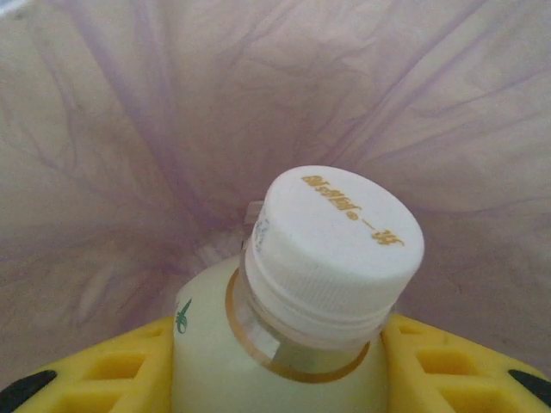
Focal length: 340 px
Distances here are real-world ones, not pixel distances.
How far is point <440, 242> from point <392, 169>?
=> 0.054 m.
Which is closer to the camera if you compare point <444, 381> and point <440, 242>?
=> Point <444, 381>.
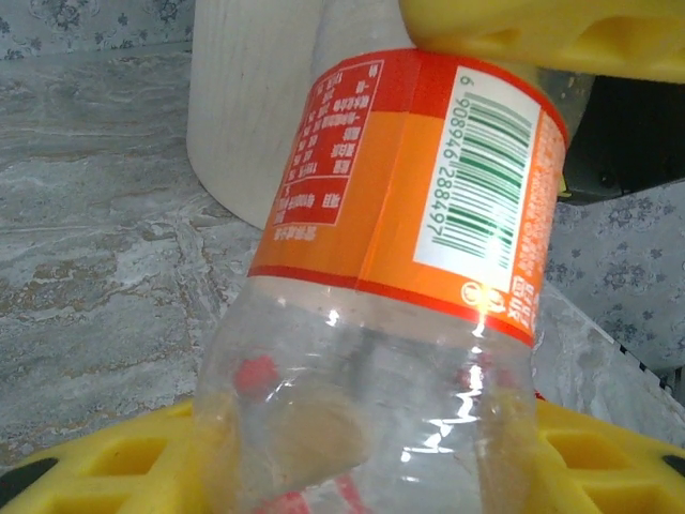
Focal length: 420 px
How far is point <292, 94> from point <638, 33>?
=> 0.241 m.
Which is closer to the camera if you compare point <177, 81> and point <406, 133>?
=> Point <406, 133>.
